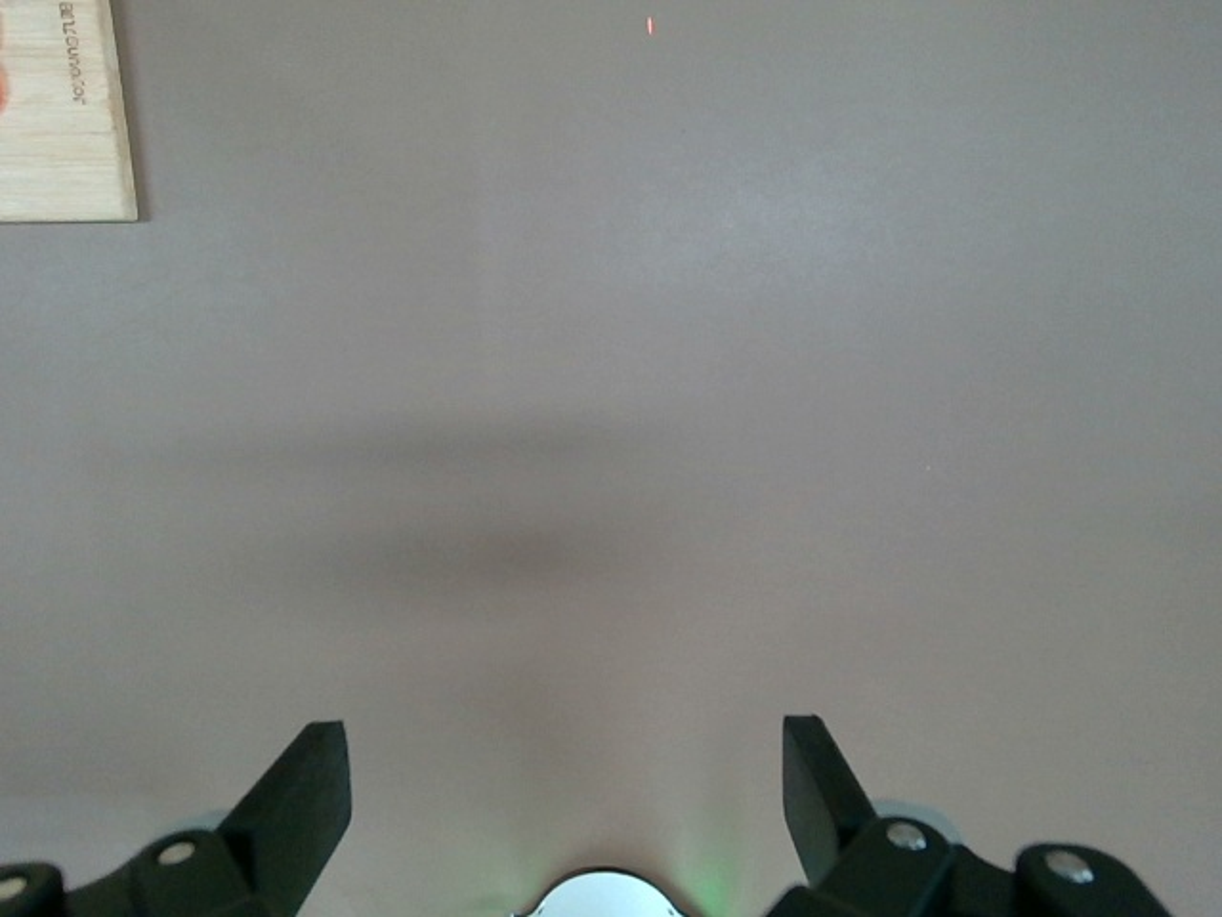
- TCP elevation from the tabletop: 46 centimetres
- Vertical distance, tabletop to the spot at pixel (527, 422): 0 centimetres
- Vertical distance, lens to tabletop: 61 centimetres
